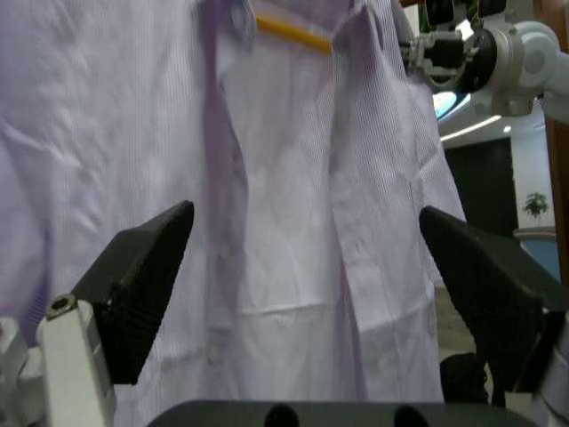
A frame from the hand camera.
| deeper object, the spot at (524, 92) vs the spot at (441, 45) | spot at (524, 92) |
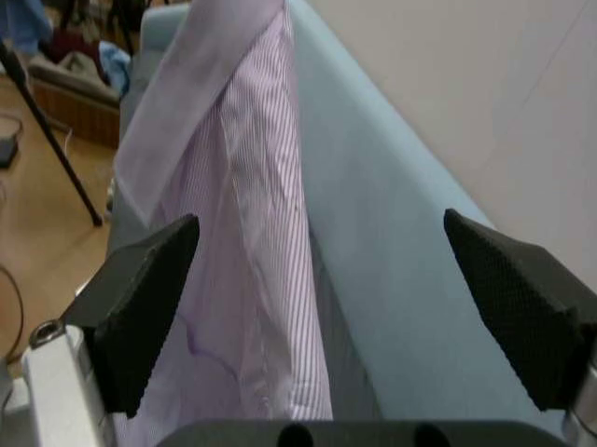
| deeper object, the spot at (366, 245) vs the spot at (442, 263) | spot at (366, 245) |
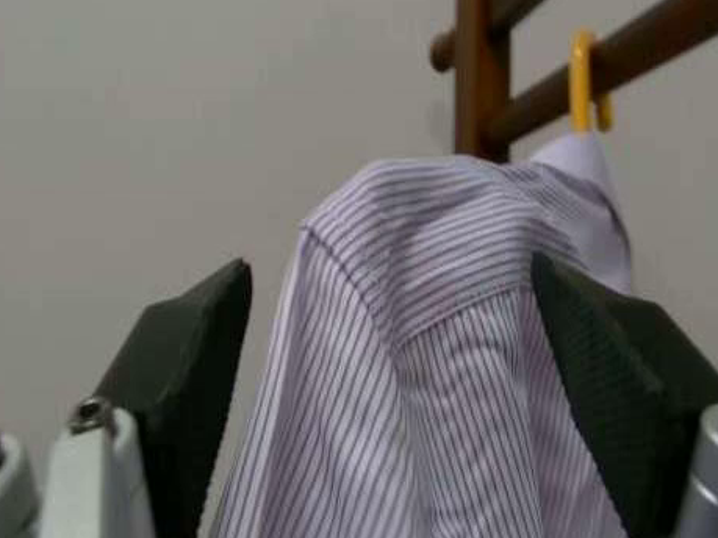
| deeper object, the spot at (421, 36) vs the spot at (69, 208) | spot at (421, 36) |
